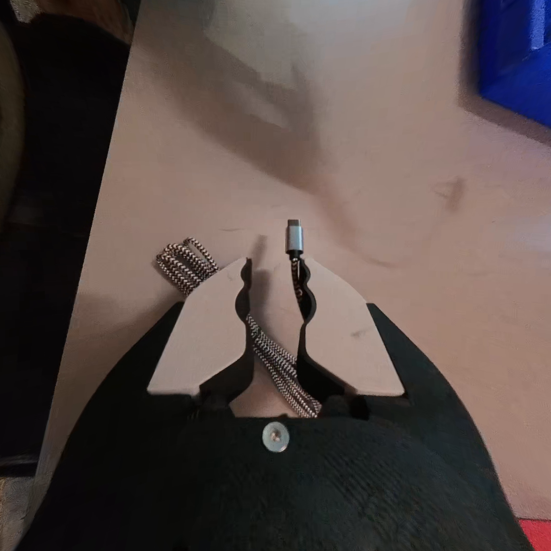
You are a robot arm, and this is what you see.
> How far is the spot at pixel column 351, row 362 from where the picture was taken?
2.8 inches
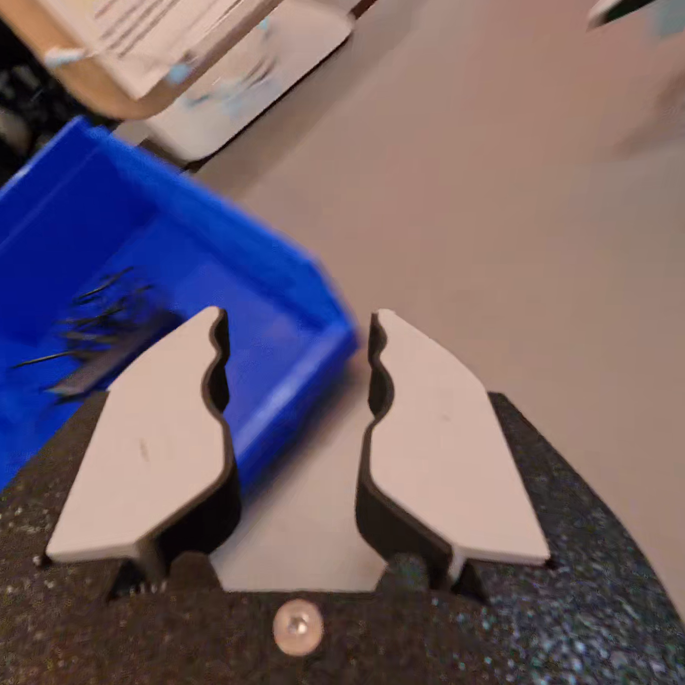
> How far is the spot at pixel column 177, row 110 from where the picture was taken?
18.0 inches
